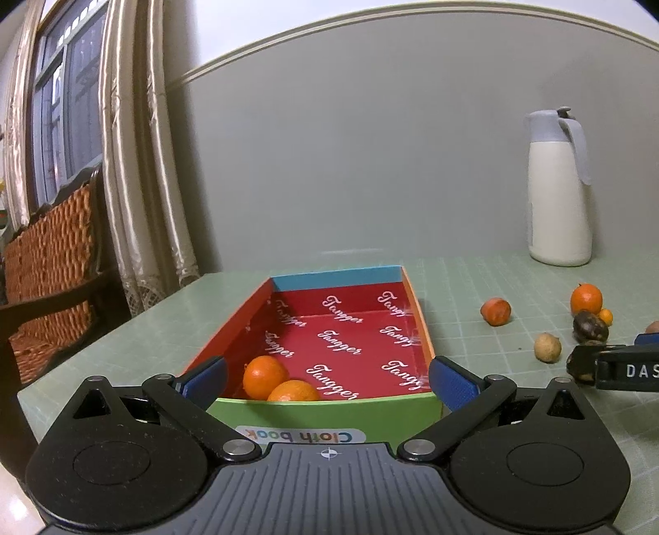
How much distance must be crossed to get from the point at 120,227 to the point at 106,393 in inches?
29.07

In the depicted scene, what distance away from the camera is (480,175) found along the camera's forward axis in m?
0.53

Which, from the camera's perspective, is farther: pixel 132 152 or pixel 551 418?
pixel 132 152

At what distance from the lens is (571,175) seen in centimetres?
35.5

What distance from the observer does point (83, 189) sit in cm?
69.3

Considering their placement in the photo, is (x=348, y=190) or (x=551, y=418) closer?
(x=551, y=418)

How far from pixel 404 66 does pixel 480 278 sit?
0.45 metres

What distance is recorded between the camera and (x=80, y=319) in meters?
0.71

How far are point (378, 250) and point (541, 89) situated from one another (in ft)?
1.69

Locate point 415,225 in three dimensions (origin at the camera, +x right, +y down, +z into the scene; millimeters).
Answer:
(176, -121, 603)

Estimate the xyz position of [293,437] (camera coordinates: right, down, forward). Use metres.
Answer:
(-0.021, 0.090, 0.164)

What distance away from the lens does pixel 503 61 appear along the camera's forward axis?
42.4 centimetres

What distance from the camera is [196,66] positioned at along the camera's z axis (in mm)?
625

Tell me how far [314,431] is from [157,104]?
0.81 metres

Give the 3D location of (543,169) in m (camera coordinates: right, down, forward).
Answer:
(0.354, -0.191, 0.391)

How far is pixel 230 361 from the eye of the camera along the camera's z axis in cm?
25.9

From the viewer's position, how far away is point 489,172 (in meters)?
0.52

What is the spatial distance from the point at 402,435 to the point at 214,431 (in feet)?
0.41

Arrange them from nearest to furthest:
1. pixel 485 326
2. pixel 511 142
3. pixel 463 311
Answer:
pixel 485 326 → pixel 463 311 → pixel 511 142

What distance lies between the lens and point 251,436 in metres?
0.17

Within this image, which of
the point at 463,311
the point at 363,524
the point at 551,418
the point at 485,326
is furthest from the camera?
the point at 463,311

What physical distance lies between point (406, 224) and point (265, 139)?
1.209 ft

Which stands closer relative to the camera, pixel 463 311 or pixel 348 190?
pixel 463 311
